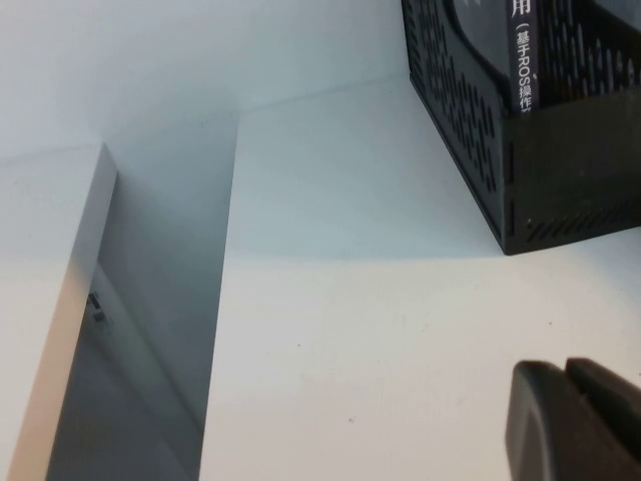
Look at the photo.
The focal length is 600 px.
Question: I want to know how far the point at (462, 424) is from the camera. Round it.
Answer: Approximately 29 cm.

Question: Estimate how far the point at (347, 111) lies from the stand at (541, 199) in the physical scene. Round it.
Answer: Approximately 24 cm.

Question: Depth to the stand at (541, 199), please. Round it.
Answer: Approximately 36 cm.

Question: Relative to the camera, is the white ledge at (61, 261) farther off than the point at (540, 341)? (yes/no)
Answer: Yes.

Question: I need to know if the point at (436, 404) is closer than 50 cm to the camera. (yes/no)
Answer: Yes.

Question: Tell me the distance between the camera and the point at (347, 111). Round it.
Answer: Approximately 55 cm.

Question: Compute the depth of the point at (442, 311) in camera coordinates. Round it.
Answer: Approximately 35 cm.

Question: What's the length of the vector from the point at (96, 156) to the white ledge at (61, 261)? Round it.
Answer: Approximately 15 cm.

